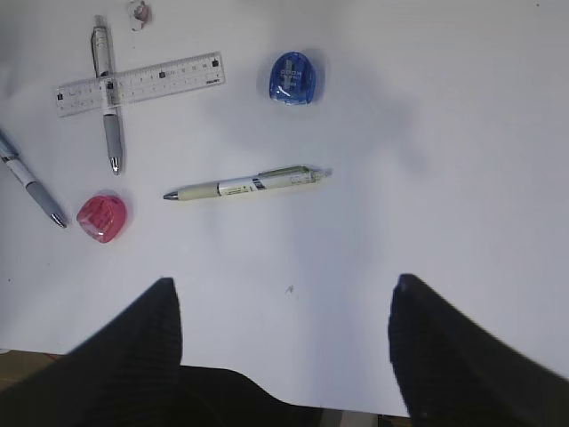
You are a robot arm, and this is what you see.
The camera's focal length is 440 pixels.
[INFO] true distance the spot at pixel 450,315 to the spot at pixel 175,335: 67 millimeters
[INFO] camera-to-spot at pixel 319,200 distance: 367 millimeters
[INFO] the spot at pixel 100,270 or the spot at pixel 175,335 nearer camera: the spot at pixel 175,335
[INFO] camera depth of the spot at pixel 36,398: 67 millimeters
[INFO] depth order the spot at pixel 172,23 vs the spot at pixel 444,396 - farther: the spot at pixel 172,23
